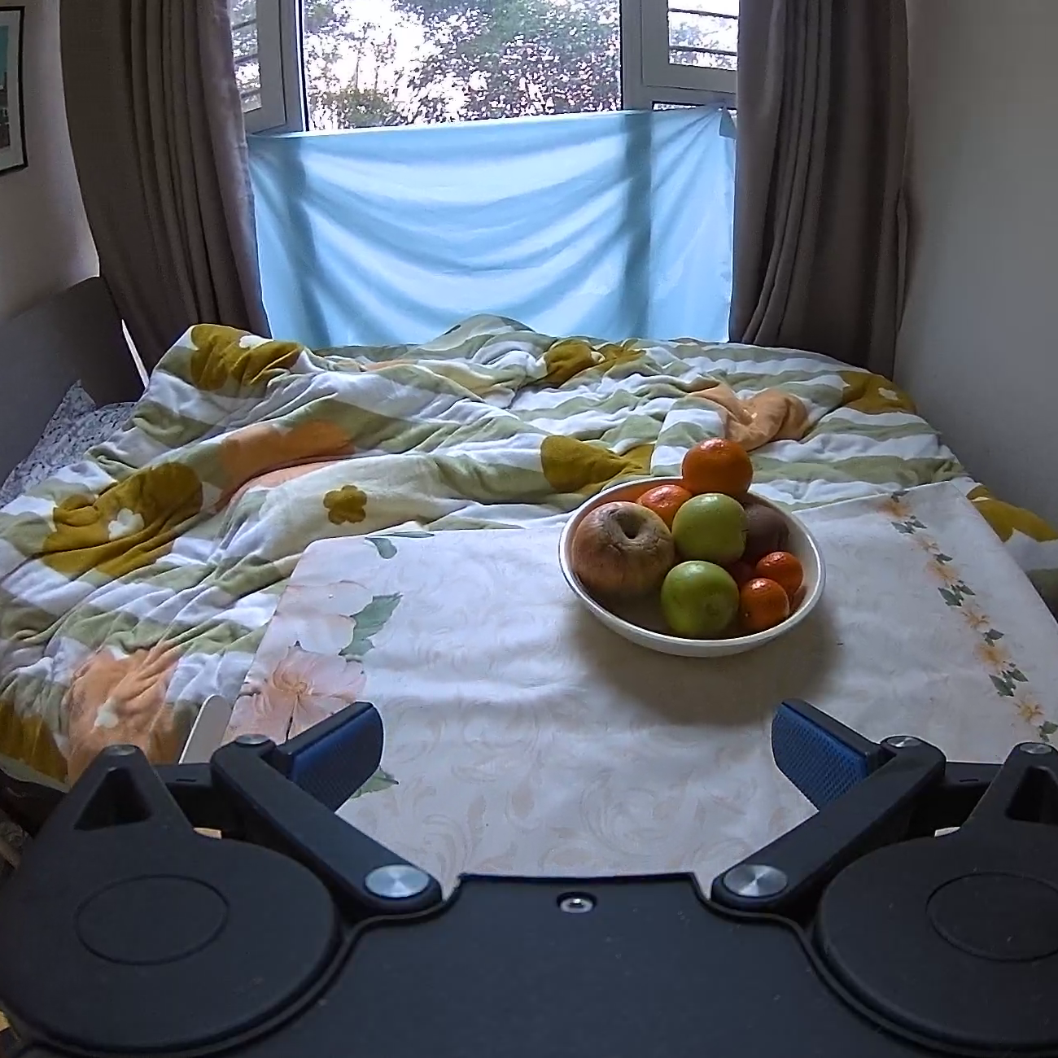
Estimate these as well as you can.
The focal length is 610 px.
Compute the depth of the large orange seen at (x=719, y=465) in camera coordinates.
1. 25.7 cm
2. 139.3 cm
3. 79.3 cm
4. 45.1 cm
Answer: 4
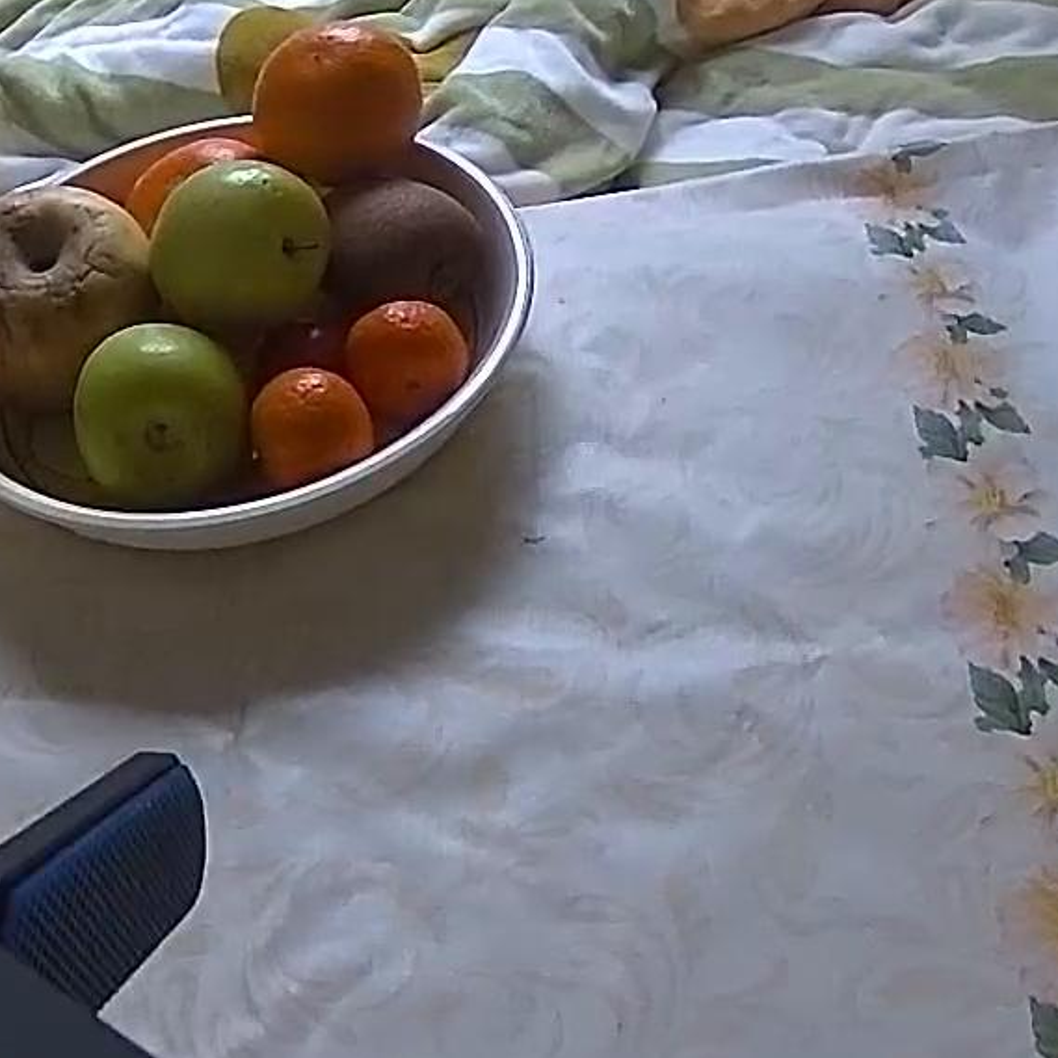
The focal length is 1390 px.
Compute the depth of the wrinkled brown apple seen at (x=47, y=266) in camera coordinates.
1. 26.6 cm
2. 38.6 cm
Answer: 2
